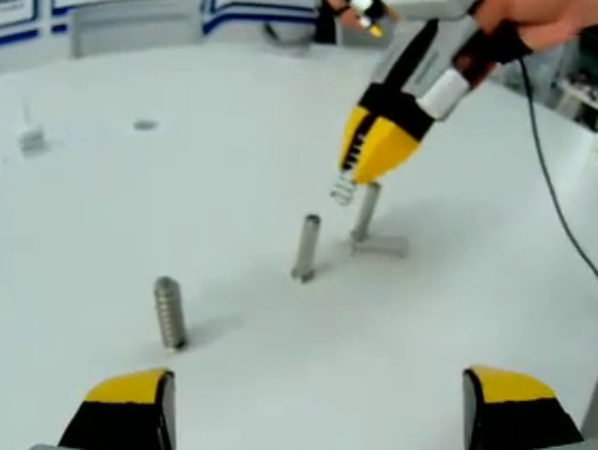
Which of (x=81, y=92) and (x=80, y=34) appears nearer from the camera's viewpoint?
(x=81, y=92)

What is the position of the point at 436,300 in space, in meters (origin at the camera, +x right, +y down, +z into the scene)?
(0.114, 0.064, 0.280)

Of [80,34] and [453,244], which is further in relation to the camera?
[80,34]

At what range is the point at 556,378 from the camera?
0.217m

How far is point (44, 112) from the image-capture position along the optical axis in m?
0.469

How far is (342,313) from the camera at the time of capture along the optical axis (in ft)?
0.847

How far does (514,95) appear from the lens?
126.8cm

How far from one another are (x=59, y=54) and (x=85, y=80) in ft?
4.661

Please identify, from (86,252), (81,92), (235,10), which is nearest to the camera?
(86,252)

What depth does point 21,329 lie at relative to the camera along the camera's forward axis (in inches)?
7.49

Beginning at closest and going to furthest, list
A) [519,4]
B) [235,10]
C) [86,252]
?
[519,4] → [86,252] → [235,10]

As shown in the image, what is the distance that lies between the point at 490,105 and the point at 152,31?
3.441ft

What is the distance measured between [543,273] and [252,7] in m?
2.394

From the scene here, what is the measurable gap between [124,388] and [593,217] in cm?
66.9

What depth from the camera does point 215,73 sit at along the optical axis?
723 millimetres

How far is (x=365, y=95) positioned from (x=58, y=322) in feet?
0.901

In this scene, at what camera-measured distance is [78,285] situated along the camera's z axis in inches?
9.23

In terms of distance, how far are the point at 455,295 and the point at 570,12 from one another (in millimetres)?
248

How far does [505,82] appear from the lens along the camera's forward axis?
1924mm

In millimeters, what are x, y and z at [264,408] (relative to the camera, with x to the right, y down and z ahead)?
(-21, 108, 191)

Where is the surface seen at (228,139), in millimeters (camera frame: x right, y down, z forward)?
(-93, -112, 460)

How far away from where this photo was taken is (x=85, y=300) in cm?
22.5
